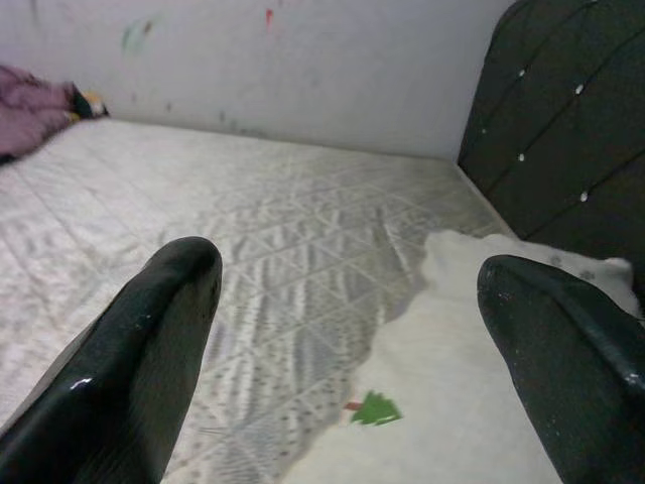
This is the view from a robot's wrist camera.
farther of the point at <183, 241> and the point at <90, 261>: The point at <90, 261>.
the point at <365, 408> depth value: 0.381 m.
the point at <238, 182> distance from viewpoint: 1.065 m.
